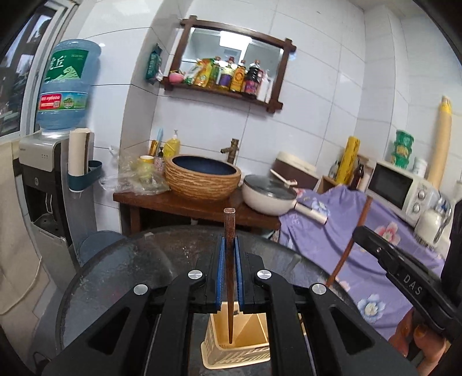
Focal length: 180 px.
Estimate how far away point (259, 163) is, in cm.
118.2
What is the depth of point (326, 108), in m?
1.061
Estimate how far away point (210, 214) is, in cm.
75.0
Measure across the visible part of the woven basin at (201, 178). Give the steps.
True span ≈ 34.7 cm
Opposite edges: (165, 171), (237, 185)
Apparent span = √((237 − 165)² + (185 − 171)²) = 73 px
